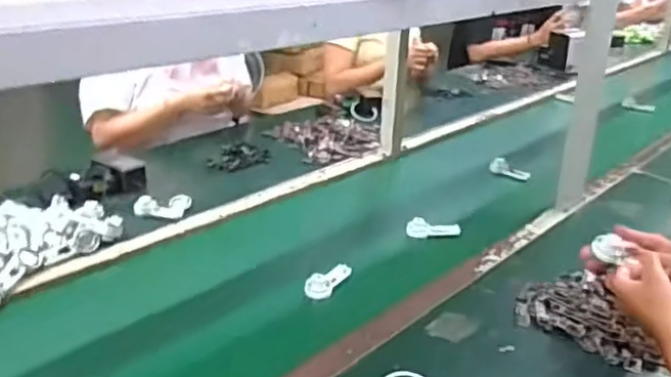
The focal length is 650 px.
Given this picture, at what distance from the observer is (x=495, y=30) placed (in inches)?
101.07

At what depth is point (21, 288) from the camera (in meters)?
0.931

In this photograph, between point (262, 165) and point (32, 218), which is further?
point (262, 165)

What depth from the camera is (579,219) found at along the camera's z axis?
1.199 meters

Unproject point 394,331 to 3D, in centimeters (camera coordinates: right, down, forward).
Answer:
(7.7, 18.7, 85.7)

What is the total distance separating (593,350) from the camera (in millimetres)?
846

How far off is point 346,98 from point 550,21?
1.077 metres

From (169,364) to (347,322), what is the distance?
10.02 inches

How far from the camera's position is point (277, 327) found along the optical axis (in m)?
0.896

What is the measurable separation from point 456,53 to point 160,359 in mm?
2135

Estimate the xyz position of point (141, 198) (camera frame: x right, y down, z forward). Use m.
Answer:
(-0.357, 0.018, 1.202)

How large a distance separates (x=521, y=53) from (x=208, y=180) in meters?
1.490

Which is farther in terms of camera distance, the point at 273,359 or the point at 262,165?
the point at 262,165

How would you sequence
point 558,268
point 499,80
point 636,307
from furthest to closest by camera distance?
point 499,80
point 558,268
point 636,307

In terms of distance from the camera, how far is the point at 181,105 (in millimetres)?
1474

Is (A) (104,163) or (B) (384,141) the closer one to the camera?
(A) (104,163)

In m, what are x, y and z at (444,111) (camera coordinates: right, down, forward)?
(0.328, -0.233, 1.965)

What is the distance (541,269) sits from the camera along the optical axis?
1020mm

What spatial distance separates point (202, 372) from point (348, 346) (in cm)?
18.9

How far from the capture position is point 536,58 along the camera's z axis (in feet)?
7.743

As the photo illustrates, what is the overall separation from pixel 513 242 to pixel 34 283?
2.509 ft

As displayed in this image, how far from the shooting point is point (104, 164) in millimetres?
1304

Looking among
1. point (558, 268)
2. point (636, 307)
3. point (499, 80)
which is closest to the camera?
point (636, 307)
